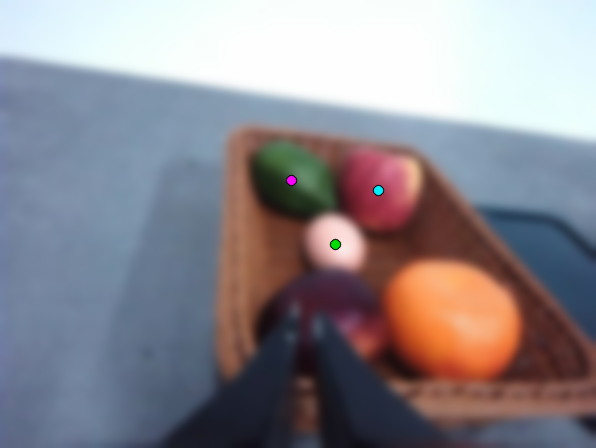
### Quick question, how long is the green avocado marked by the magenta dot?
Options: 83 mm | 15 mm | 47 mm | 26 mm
83 mm

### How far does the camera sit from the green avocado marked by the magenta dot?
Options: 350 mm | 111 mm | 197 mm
350 mm

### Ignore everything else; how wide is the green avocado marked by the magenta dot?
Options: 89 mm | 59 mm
59 mm

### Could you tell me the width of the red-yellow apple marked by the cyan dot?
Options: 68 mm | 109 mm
68 mm

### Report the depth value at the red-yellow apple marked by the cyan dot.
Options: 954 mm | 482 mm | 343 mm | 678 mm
343 mm

